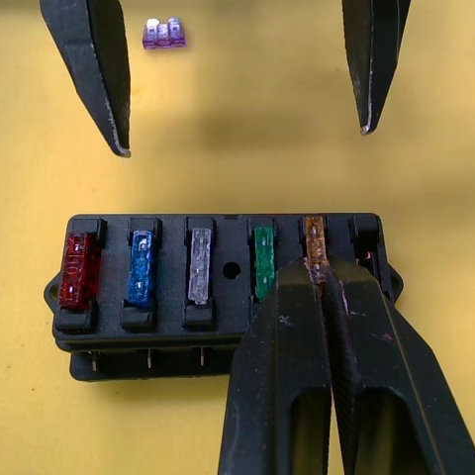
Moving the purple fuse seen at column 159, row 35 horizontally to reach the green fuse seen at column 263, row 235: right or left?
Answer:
right
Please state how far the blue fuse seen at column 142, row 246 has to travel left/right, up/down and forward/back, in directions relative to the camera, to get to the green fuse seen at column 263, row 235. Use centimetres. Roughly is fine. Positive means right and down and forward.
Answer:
[3, 0, 0]
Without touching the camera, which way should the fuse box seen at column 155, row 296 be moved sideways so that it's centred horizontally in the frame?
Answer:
right
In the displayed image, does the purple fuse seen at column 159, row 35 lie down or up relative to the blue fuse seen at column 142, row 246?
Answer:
up
